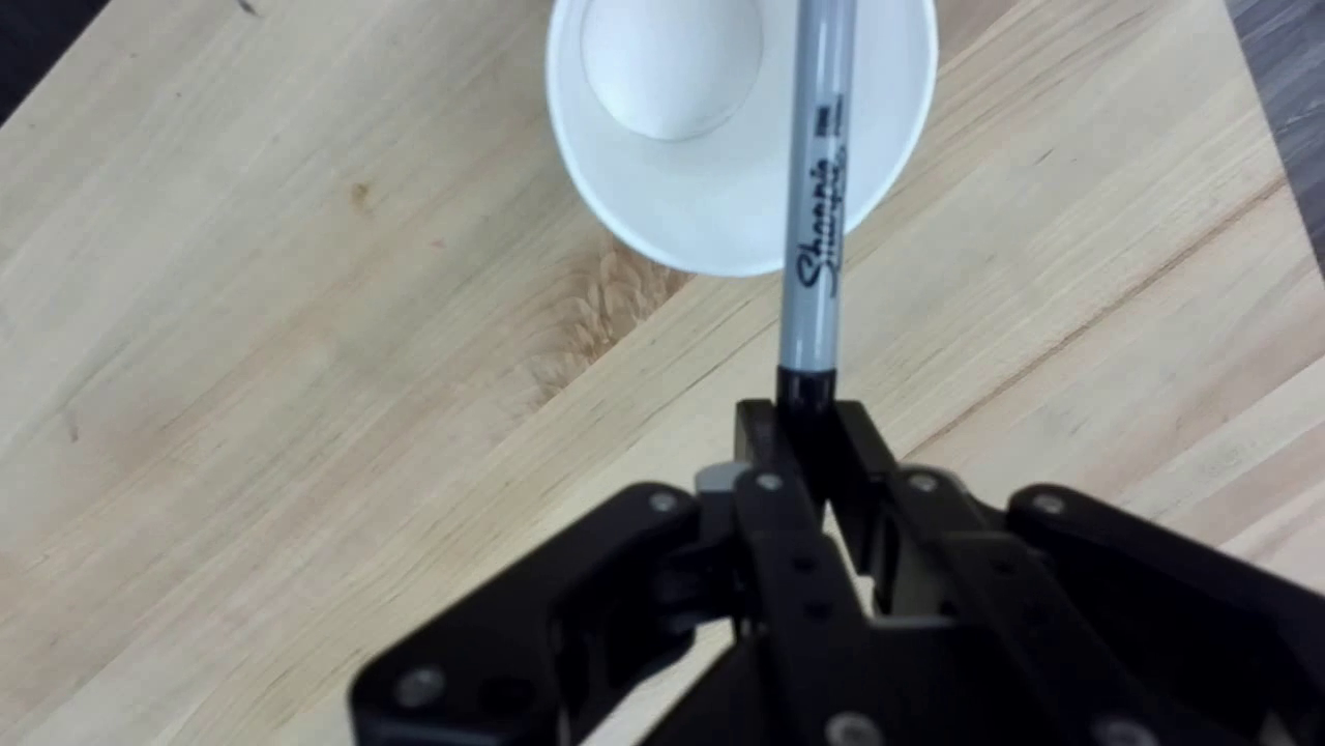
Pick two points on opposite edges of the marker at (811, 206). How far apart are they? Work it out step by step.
Physical span: about 1.2 cm
Opposite edges: (787, 205), (845, 208)
Apparent span = sqrt((845 - 787)^2 + (208 - 205)^2) = 58 px
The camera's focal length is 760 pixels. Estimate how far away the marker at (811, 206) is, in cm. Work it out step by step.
Distance from the camera = focal length * physical span / apparent span = 760 * 1.2 / 58 = 15.7 cm
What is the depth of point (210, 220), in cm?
26.6
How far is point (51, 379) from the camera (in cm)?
28.3
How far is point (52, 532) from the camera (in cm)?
31.2
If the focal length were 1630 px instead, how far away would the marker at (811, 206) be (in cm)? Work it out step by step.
Distance from the camera = focal length * physical span / apparent span = 1630 * 1.2 / 58 = 33.7 cm
